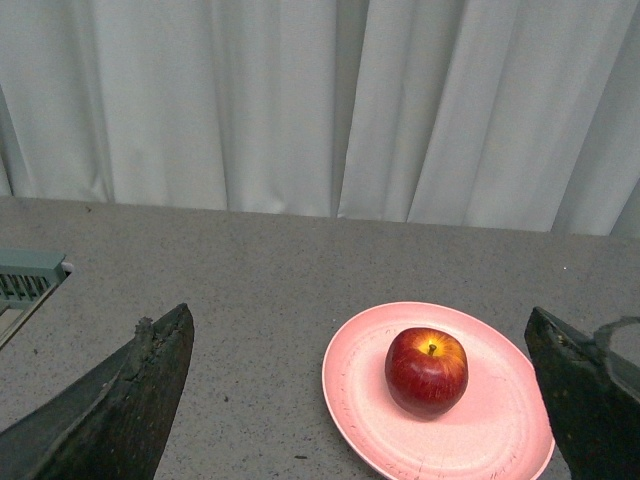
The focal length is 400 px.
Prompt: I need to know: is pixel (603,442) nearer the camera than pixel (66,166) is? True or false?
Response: True.

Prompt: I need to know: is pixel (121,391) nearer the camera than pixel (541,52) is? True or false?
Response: True.

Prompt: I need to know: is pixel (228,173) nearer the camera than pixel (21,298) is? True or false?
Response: False.

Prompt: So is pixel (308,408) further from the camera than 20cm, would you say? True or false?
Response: True.

